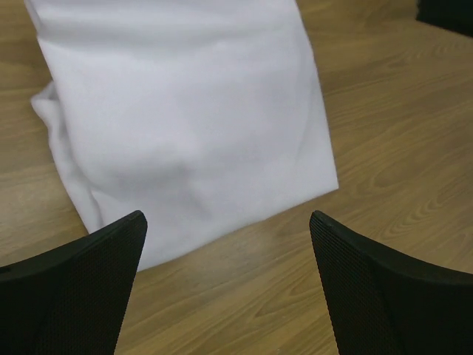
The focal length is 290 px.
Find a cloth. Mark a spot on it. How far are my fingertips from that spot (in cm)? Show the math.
Where the fingertips would meet: pixel (226, 217), depth ~ 14.9 cm
Cloth: pixel (181, 110), depth ~ 23.2 cm
Ahead = object depth - fingertip depth = 23.2 - 14.9 = 8.3 cm
Right of the fingertips ~ -3.9 cm
Down from the fingertips ~ -7.5 cm
Total distance = sqrt(ahead**2 + right**2 + down**2) = sqrt(8.3**2 + (-3.9)**2 + (-7.5)**2) = 11.8 cm
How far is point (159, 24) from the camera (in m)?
0.223
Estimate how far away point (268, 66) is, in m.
0.276
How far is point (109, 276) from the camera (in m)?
0.108
